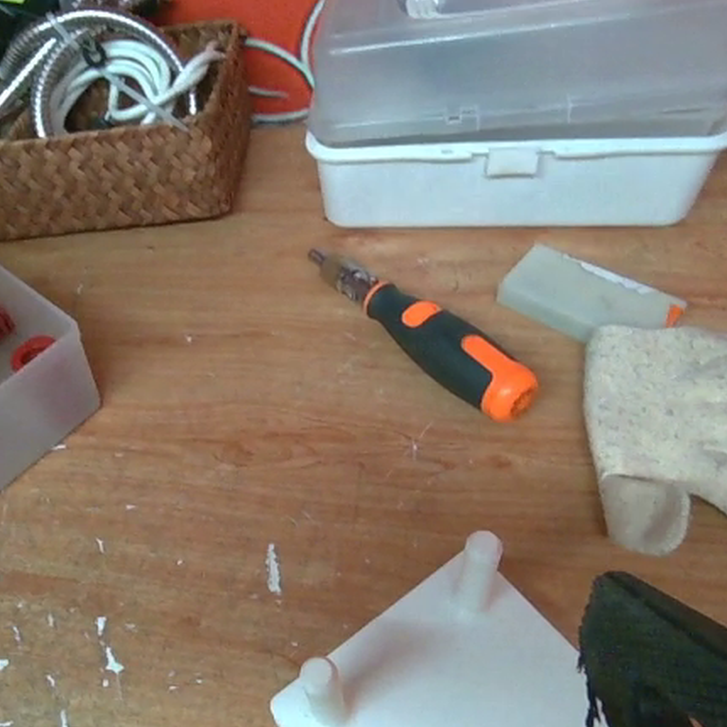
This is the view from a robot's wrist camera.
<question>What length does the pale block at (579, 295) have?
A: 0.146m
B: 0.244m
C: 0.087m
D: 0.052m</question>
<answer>C</answer>
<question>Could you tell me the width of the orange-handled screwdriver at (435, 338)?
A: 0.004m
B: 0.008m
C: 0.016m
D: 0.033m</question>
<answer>D</answer>
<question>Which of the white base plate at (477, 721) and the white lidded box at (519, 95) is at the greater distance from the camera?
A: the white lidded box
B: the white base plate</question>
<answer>A</answer>
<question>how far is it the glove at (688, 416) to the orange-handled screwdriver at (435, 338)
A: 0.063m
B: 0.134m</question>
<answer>B</answer>
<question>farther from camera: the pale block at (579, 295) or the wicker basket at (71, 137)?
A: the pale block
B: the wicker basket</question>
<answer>B</answer>
